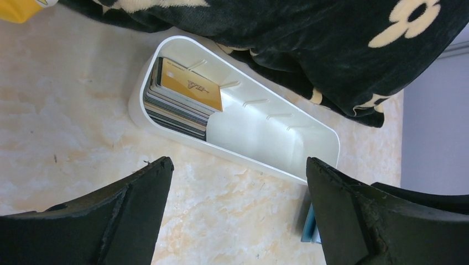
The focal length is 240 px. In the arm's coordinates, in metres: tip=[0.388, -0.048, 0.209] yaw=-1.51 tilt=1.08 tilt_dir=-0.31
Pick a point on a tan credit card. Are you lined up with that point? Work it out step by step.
Tan credit card: at (181, 80)
Where the gripper would land if it went straight down: (155, 158)
Error right in the image ≈ 0.020 m
Error up in the image ≈ 0.098 m
Image right, in the arm's axes = (cos(yaw), sin(yaw)) = (cos(-1.51), sin(-1.51)) = (0.061, -0.998)
Image up, in the arm's axes = (-sin(yaw), cos(yaw)) = (0.998, 0.061)
Move = error right × image right + error up × image up = 0.020 × (0.061, -0.998) + 0.098 × (0.998, 0.061) = (0.099, -0.014) m
Target = tip + move = (0.388, -0.048) + (0.099, -0.014) = (0.487, -0.062) m
Length of the move = √(0.099² + (-0.014)²) = 0.100 m
Lined up (within 0.02 m)? 0.100 ≥ 0.02, so no
